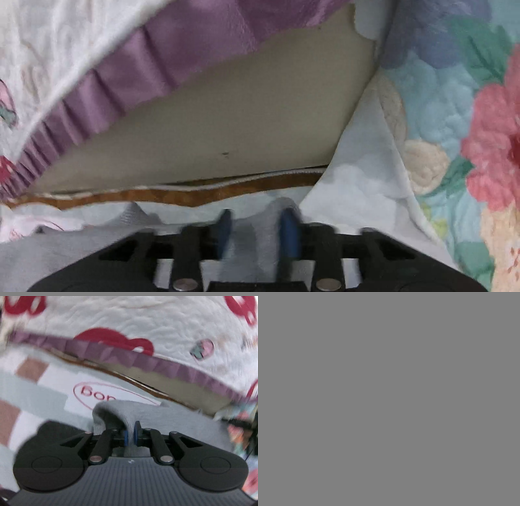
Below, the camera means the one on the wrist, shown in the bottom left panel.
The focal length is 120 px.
Operator: What depth would a depth sensor at the camera report for pixel 166,454?
Robot: Around 2.6 in.
Operator: Quick one: the purple-frilled blanket at pixel 145,360 nearer the lens than pixel 56,452?
Robot: No.
Operator: Seen from the camera, which is farther off, pixel 64,461 or pixel 162,362?
Robot: Pixel 162,362.
Operator: Say the depth of pixel 40,361.
Robot: Around 8.4 in.
